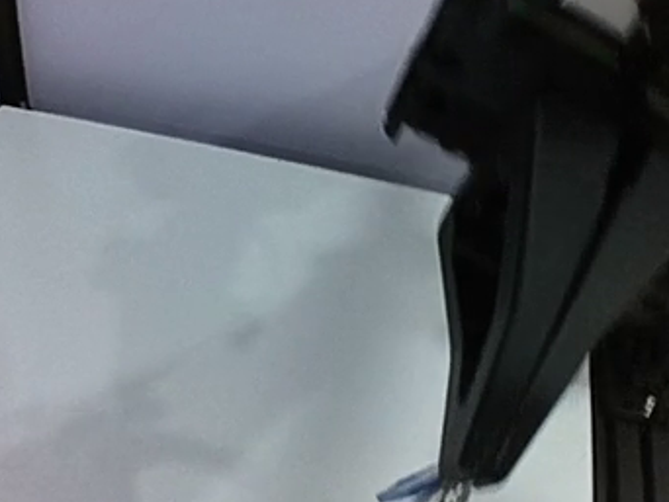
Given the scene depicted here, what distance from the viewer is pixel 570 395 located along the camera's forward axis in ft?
1.66

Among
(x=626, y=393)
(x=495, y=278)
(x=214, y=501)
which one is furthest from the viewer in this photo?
(x=626, y=393)

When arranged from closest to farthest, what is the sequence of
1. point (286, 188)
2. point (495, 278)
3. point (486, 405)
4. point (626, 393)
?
point (486, 405) → point (495, 278) → point (626, 393) → point (286, 188)

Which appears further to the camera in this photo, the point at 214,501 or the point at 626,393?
the point at 626,393

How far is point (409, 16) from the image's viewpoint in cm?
64.1

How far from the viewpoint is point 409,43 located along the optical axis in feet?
2.16

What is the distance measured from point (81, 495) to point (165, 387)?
0.11 m

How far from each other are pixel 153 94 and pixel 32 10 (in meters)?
0.19

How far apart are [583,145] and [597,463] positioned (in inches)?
15.86

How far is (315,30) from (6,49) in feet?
1.32

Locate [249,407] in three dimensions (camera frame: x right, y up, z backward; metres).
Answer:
(-0.062, -0.113, -0.477)

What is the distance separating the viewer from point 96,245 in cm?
59.4

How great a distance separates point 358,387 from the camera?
499 millimetres

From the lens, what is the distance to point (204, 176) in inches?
26.97

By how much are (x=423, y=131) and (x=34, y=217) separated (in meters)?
0.54

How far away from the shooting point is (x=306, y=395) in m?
0.49

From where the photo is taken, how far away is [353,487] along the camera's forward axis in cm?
43.4

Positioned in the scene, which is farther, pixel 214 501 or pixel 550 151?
pixel 214 501

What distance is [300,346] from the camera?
526mm

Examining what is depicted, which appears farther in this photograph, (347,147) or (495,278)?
(347,147)

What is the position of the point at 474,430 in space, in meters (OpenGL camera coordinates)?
(0.026, -0.034, -0.123)

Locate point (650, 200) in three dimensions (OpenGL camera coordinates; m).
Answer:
(0.064, 0.010, -0.125)

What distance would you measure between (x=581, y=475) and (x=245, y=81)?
1.741 feet
